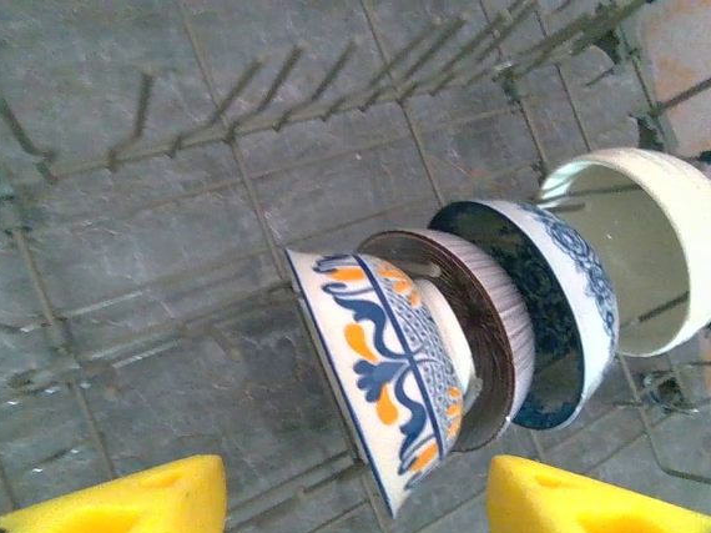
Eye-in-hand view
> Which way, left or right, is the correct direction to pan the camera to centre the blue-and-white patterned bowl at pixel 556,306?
Right.
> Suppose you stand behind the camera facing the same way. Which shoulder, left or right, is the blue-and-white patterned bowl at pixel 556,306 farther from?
Left.
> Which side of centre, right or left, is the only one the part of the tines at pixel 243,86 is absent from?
Right.
